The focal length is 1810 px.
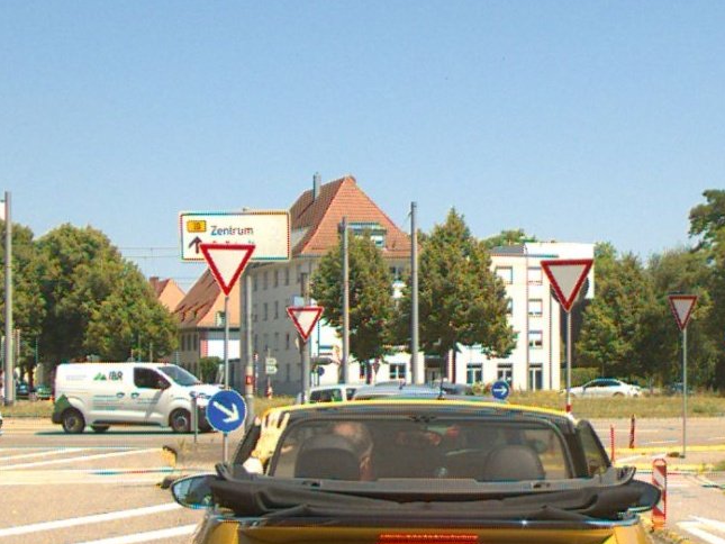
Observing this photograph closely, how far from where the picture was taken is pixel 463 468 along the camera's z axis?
6.28 meters

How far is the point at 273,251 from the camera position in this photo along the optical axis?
30.6 meters

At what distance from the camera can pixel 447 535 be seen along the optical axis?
5.02 meters

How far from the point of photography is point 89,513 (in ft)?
71.5

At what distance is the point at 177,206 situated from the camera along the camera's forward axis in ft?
99.2

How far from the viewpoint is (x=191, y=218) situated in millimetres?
30428

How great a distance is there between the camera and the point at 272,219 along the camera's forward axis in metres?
30.6
